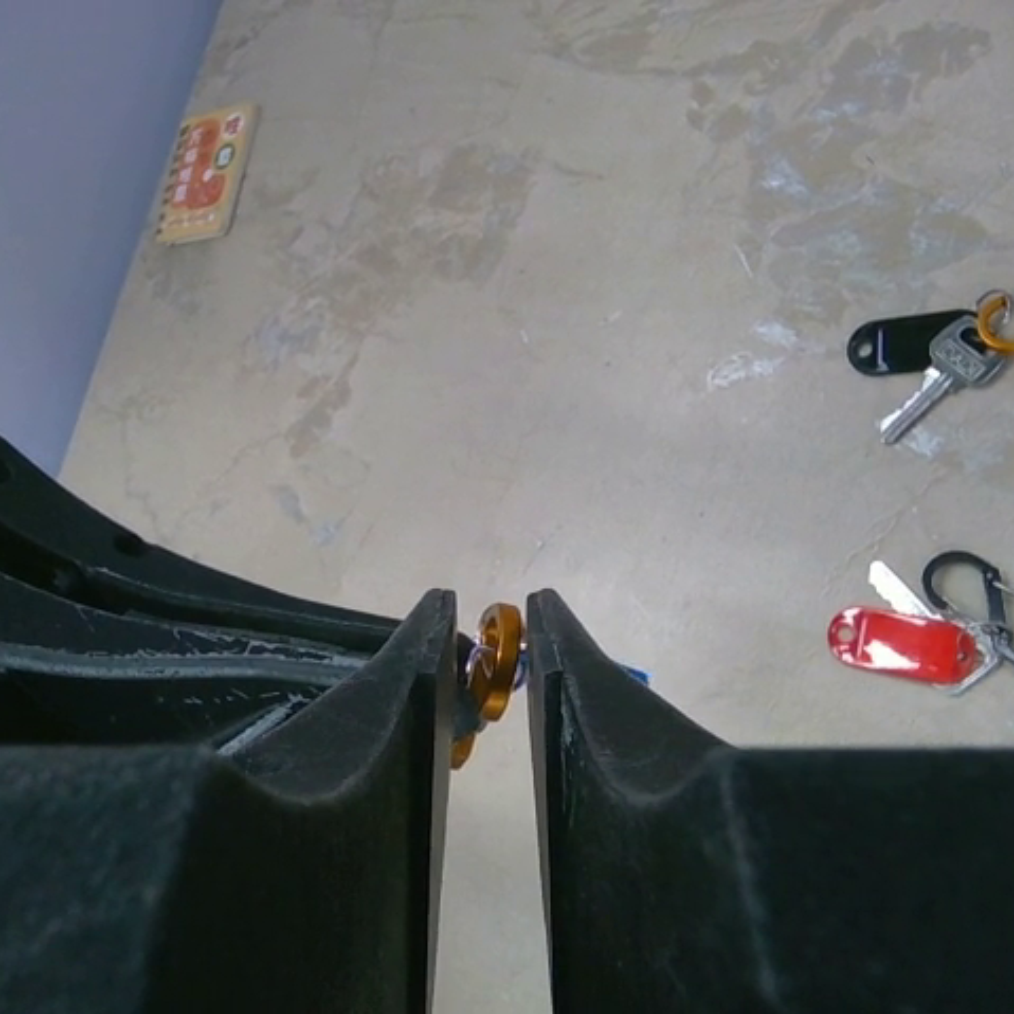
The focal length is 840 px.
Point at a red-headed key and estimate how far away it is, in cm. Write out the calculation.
Location: (932, 650)
Opposite edges: (897, 676), (907, 617)
Size in the image = sqrt((907 - 897)^2 + (676 - 617)^2) = 60 px
Actual size ≈ 2.1 cm
Depth = focal length * actual size / size in the image = 840 * 2.1 / 60 = 29.4 cm
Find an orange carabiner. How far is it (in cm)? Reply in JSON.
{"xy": [998, 301], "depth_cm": 29.4}
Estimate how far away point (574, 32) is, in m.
0.452
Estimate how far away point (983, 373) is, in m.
0.296
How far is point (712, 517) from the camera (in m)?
0.347
